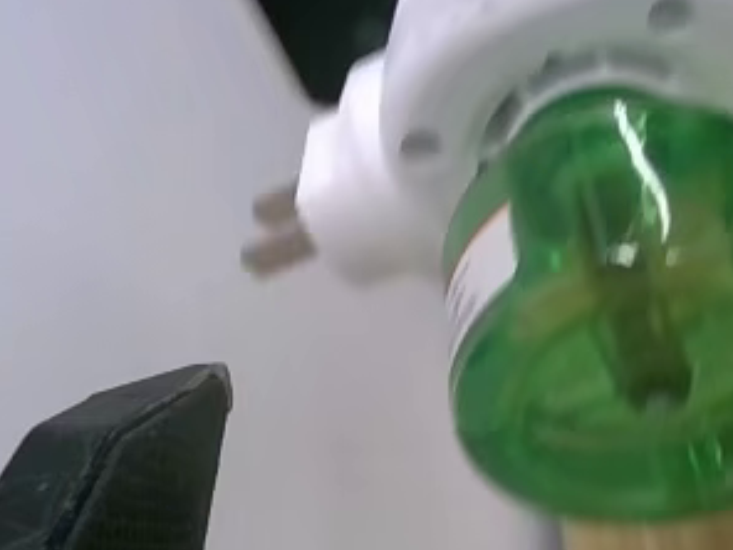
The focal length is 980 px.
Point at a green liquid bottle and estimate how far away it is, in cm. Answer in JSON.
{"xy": [662, 325], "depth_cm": 10.3}
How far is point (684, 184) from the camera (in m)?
0.104
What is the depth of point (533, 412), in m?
0.108
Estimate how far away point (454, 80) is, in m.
0.122
